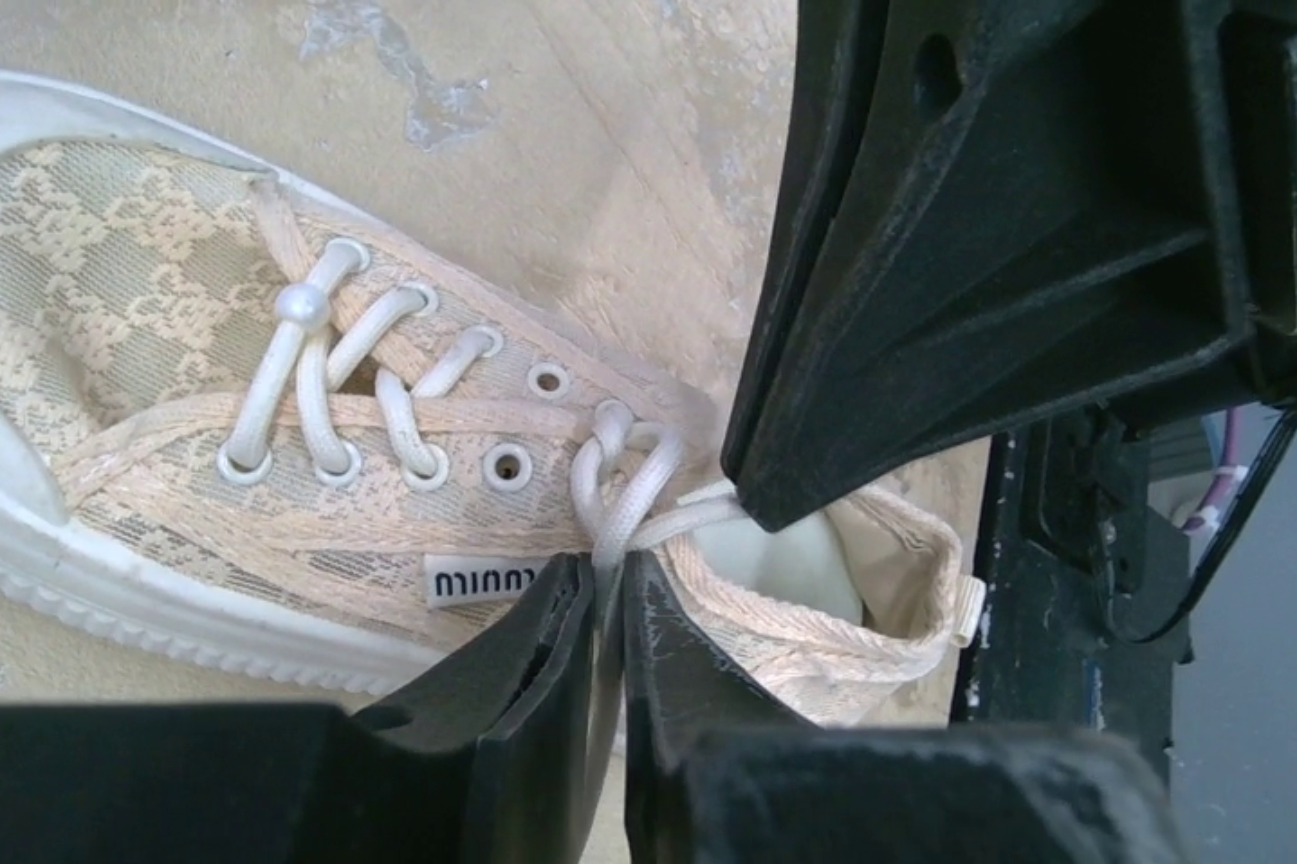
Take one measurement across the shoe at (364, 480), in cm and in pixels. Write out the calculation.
Real size ≈ 9.1 cm
Endpoints: (276, 677), (460, 269)
Apparent size = √((460 − 276)² + (677 − 269)²) = 448 px
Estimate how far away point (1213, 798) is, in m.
0.33
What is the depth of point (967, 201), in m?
0.10
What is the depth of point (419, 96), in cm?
23.2
